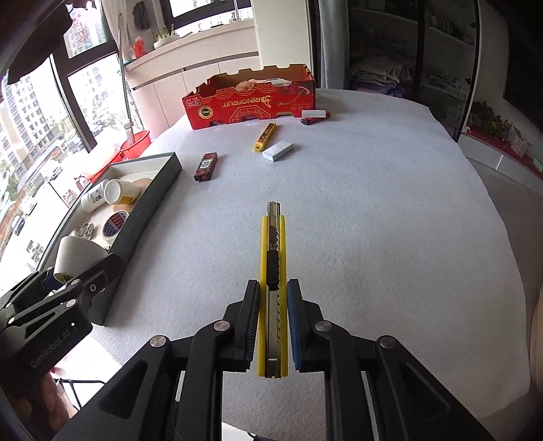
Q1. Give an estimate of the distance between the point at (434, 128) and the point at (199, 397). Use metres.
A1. About 0.618 m.

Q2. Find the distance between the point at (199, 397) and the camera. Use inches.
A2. About 1.7 in.

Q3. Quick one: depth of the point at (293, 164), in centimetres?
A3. About 29.8 cm.

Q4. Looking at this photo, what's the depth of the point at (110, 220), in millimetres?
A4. About 230 mm.

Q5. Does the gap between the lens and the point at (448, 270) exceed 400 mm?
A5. No.

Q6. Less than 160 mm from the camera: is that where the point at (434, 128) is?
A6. No.

